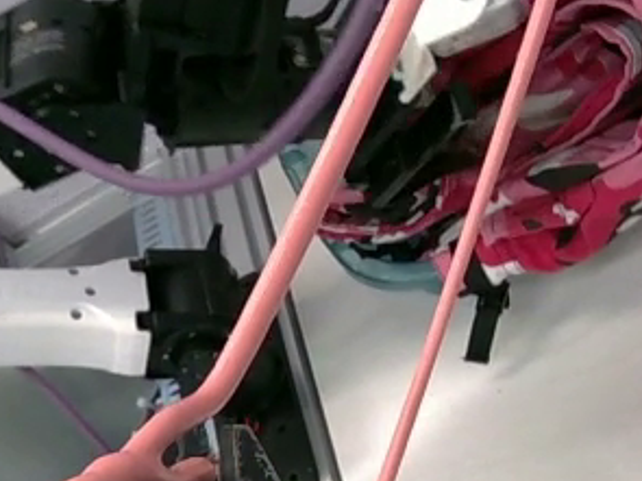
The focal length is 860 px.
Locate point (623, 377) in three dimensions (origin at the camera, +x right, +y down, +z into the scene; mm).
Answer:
(186, 86, 540)

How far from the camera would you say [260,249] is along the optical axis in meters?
0.73

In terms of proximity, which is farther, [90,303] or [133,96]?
[90,303]

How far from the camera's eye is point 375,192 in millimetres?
496

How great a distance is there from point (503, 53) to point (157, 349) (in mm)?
270

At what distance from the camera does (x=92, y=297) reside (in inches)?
21.03

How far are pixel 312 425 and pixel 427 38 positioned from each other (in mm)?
317

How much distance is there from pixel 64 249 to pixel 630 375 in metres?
0.56

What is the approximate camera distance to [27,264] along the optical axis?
864 mm

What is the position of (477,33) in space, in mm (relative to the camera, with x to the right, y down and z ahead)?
(68, -91, 397)

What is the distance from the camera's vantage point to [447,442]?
568 mm

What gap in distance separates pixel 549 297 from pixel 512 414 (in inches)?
3.39

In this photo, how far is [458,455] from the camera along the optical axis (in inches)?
22.04

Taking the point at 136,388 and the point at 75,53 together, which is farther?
the point at 136,388

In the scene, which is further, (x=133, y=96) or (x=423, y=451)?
(x=423, y=451)

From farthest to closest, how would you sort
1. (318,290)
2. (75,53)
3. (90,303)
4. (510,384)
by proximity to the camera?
(318,290) > (510,384) > (90,303) > (75,53)

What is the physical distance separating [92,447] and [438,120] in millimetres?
431

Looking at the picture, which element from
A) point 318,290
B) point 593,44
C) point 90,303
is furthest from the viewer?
point 318,290

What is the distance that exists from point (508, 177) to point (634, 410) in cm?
16.0

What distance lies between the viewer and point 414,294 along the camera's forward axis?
0.64 meters

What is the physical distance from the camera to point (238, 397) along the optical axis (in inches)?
24.35

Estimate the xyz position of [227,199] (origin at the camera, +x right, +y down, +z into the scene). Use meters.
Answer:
(-0.087, -0.037, 0.784)

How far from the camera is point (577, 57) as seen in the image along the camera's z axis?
1.593ft
